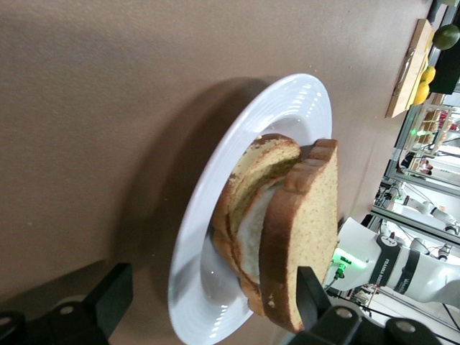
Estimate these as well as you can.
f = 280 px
1. Assuming the axes x right, y down, z forward, what is the location of the bread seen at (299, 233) in m relative to the camera?
[0.043, 0.037, 0.177]
